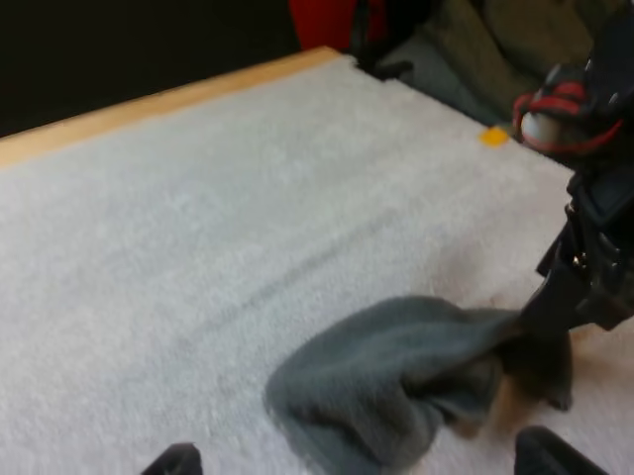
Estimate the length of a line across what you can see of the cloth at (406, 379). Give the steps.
Physical span ≈ 18.1 cm
Edges: (281, 426), (524, 336)
Span in pixels = √((524 − 281)² + (426 − 336)²) = 259 px
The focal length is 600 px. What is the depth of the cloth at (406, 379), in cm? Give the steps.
Depth = focal length × physical span ÷ span in pixels = 600 × 18.1 ÷ 259 = 41.9 cm
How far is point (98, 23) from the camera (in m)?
0.666
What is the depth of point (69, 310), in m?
0.448
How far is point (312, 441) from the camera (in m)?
0.385
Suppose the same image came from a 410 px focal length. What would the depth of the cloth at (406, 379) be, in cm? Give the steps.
Depth = focal length × physical span ÷ span in pixels = 410 × 18.1 ÷ 259 = 28.7 cm
